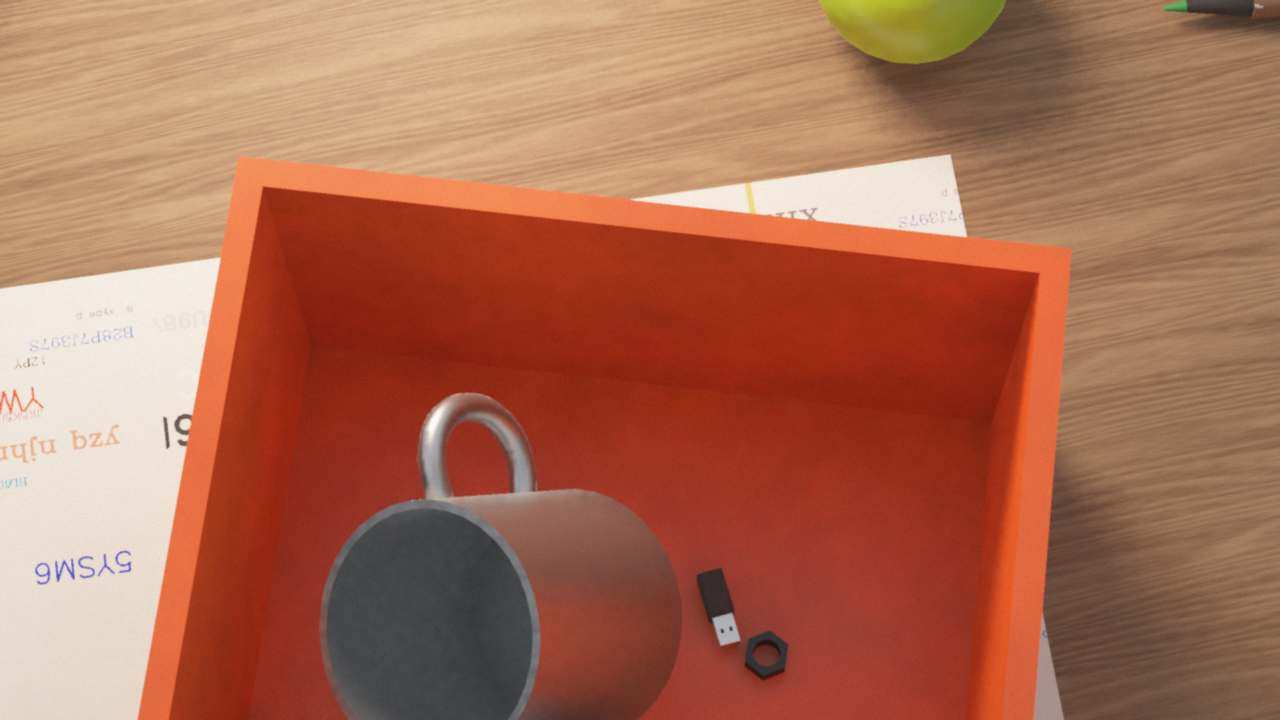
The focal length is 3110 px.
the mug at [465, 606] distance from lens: 1.15 m.
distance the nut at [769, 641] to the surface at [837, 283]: 0.17 m.
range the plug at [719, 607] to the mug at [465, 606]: 0.12 m.
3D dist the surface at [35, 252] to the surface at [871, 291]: 0.37 m.
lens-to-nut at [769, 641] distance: 1.22 m.
